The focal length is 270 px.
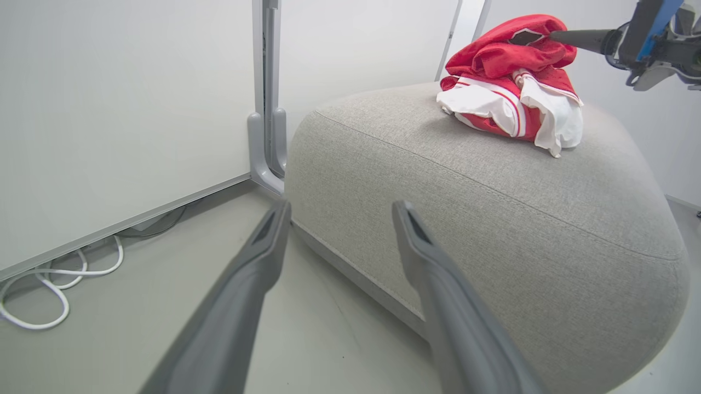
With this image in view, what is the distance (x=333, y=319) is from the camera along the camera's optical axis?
19.50 inches

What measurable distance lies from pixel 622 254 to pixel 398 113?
30.4 centimetres

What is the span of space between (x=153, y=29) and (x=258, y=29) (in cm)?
21.2

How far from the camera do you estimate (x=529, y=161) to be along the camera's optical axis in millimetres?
316

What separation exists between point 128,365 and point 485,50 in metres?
0.698

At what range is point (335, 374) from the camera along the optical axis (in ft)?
1.379

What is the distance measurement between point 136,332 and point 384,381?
1.363 ft

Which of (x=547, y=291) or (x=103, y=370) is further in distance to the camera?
(x=103, y=370)

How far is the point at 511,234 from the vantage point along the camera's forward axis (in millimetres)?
278

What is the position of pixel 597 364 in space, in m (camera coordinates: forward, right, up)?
(0.257, 0.253, -0.180)

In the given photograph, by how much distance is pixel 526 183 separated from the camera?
0.291 metres

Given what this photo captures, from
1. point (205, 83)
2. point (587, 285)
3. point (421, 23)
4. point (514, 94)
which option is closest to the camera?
point (587, 285)

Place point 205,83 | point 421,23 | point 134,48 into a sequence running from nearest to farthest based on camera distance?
1. point 134,48
2. point 205,83
3. point 421,23

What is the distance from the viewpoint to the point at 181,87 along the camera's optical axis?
50.1 cm

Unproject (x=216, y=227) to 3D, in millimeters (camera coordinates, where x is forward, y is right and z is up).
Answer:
(648, -327, -94)

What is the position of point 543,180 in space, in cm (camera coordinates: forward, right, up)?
(29.2, 21.3, 0.9)

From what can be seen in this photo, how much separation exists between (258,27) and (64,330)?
0.664 metres

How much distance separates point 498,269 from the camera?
28.8 cm

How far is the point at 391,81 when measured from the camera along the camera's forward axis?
3.677ft

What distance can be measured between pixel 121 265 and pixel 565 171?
76.6 centimetres

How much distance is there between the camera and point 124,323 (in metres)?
0.435

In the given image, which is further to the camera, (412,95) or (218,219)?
(218,219)

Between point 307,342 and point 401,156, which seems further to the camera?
point 307,342
